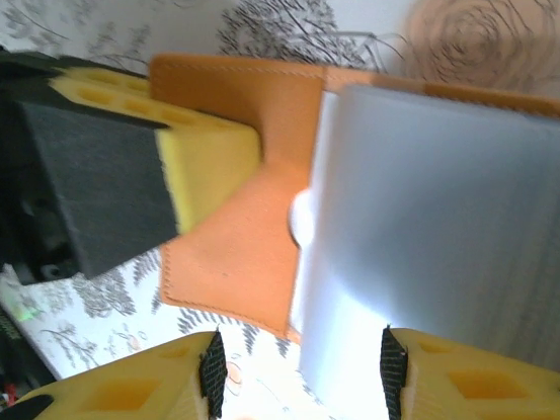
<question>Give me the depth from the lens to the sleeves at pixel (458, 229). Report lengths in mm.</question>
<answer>90 millimetres.</answer>
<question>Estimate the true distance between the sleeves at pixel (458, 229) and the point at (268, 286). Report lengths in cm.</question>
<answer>8.5 centimetres.</answer>
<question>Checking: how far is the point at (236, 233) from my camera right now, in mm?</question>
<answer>152 millimetres.</answer>
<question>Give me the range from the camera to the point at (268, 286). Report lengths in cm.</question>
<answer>15.6 centimetres.</answer>
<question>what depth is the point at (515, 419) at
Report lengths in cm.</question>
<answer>5.7 centimetres.</answer>
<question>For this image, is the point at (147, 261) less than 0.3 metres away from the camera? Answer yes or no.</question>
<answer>Yes.</answer>
